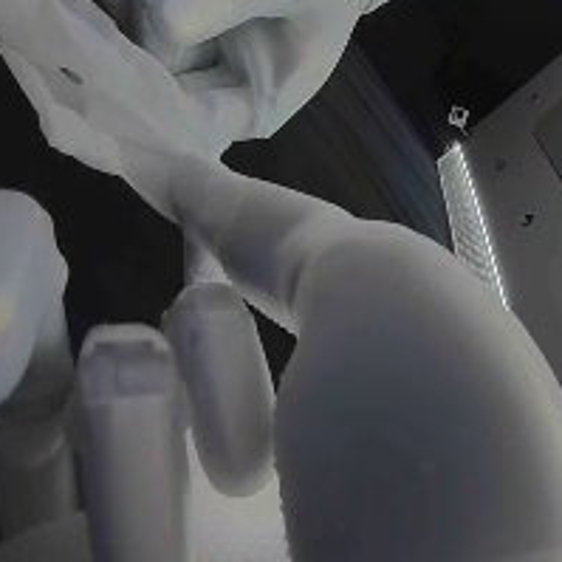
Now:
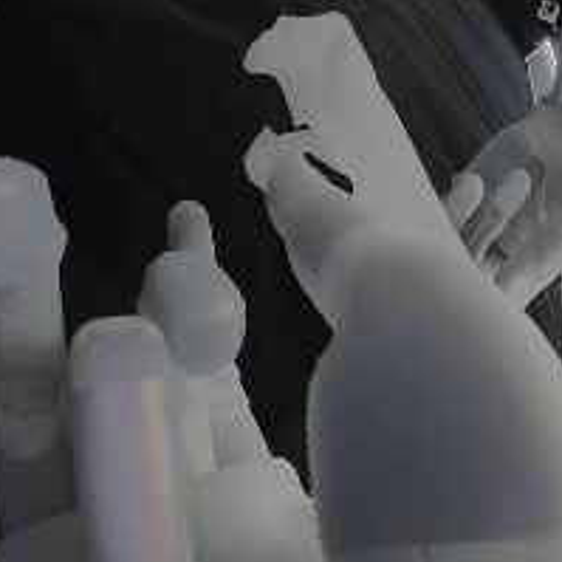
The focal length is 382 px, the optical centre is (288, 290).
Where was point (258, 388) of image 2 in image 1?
hidden
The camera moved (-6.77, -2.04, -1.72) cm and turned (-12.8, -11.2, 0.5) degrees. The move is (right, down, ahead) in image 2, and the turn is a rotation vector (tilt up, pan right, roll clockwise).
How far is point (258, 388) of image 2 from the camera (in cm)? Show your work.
Match in image 1: hidden, so can't triangulate
Estimated depth ~ 54.9 cm
